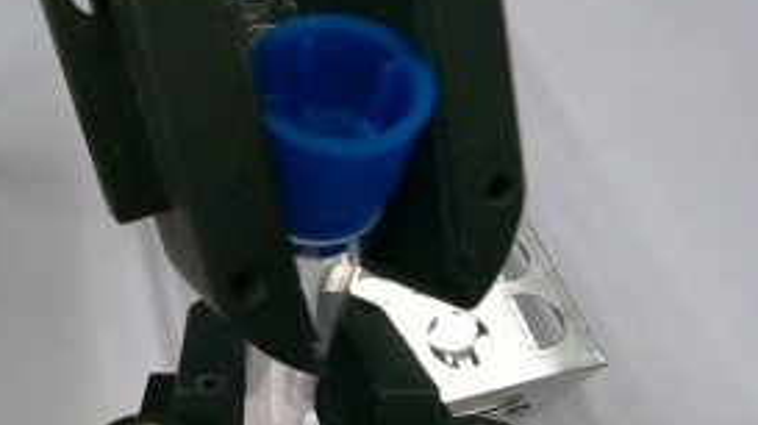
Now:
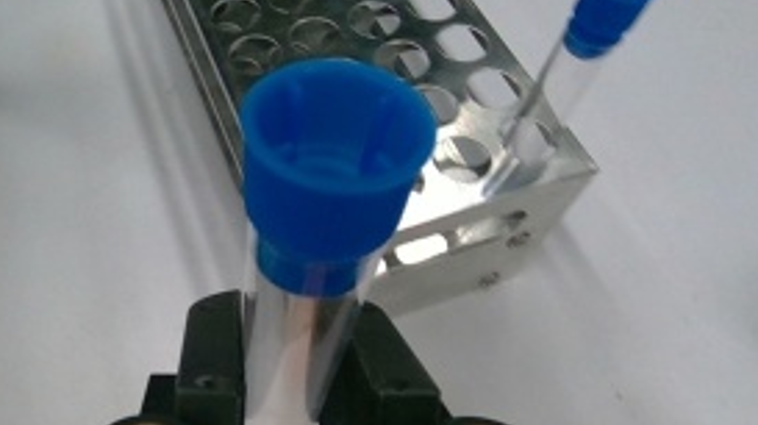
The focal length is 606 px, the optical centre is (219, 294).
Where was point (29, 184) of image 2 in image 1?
[19, 277]
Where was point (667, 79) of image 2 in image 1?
[696, 213]
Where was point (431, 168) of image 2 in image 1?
[424, 347]
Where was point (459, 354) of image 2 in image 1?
out of view
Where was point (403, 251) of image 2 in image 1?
hidden
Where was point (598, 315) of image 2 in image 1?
out of view
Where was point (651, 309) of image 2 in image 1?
out of view
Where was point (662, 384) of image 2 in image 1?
out of view
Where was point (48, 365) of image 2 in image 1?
out of view
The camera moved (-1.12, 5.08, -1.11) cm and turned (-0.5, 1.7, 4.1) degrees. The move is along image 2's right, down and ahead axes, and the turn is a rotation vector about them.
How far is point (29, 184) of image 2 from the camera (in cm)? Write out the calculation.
Same point in image 1: (19, 277)
Lens distortion: small
Without the rotation = (19, 277) rotated by (0.5, -1.7, -4.1) degrees = (-2, 287)
Shift in y = 287 - 184 = 103 px
Pixels from centre = 287 - 294 = -7 px
Depth = (focal length × move down - pixels from centre × move ahead) / shift = (606 × 5.08 - (-7) × (-1.11)) / 103 = (3078.48 - 7.77) / 103 = 3070.71 / 103 = 29.8 cm
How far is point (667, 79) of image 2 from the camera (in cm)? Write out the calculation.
Same point in image 1: (696, 213)
Lens distortion: small
Without the rotation = (696, 213) rotated by (0.5, -1.7, -4.1) degrees = (661, 177)
Shift in y = 177 - 79 = 98 px
Pixels from centre = 177 - 294 = -117 px
Depth = (focal length × move down - pixels from centre × move ahead) / shift = (606 × 5.08 - (-117) × (-1.11)) / 98 = (3078.48 - 129.87) / 98 = 2948.61 / 98 = 30.1 cm
